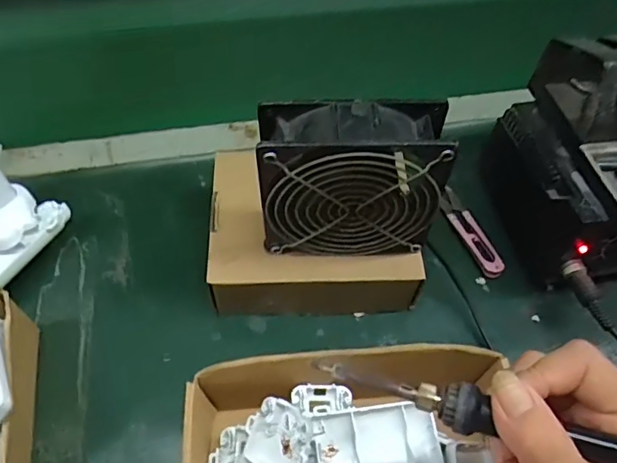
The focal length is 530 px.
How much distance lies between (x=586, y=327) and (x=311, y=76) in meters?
0.482

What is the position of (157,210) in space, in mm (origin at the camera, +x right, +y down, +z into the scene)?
(-137, -19, 479)

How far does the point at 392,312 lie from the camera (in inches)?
16.86

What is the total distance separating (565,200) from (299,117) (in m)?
0.216

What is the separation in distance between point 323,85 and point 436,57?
6.55 inches

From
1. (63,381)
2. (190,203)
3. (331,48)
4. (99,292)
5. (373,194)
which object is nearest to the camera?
(373,194)

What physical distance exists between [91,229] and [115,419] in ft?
0.562

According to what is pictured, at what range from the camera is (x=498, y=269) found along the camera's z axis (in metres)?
0.455

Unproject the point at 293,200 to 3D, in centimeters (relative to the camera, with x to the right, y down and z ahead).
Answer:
(-1.0, -2.0, 34.6)

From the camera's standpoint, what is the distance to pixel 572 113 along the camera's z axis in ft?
1.479

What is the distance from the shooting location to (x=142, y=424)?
374 mm

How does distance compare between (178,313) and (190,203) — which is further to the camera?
(190,203)

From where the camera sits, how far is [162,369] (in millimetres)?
401

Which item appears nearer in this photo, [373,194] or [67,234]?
[373,194]

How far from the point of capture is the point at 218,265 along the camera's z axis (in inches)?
15.62

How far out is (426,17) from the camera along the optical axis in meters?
0.630

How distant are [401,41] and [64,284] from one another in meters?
0.480

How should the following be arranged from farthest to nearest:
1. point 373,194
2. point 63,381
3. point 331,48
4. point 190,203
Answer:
1. point 331,48
2. point 190,203
3. point 63,381
4. point 373,194

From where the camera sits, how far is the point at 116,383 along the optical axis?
393mm

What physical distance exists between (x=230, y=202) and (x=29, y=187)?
20.1 cm

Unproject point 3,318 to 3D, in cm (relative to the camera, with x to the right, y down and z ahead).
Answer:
(-19.9, 5.7, 34.4)

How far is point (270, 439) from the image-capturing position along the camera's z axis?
33.9cm

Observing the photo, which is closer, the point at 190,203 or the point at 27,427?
the point at 27,427
